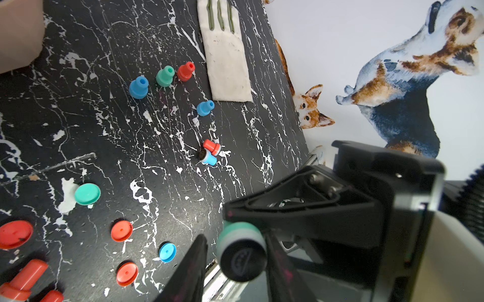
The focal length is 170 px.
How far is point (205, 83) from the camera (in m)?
0.375
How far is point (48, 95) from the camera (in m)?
0.213
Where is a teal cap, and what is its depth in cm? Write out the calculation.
Position in the image: (87, 193)
Endpoints: (87, 183), (87, 205)
Span in pixels = 205 - 183 = 22 px
Physical span: about 2.7 cm
Depth = focal length * physical span / span in pixels = 170 * 2.7 / 22 = 20.9 cm
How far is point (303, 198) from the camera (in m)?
0.126
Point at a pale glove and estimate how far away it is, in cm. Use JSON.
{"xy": [227, 60], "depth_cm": 41.3}
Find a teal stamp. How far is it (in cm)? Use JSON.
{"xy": [241, 251], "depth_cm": 8.3}
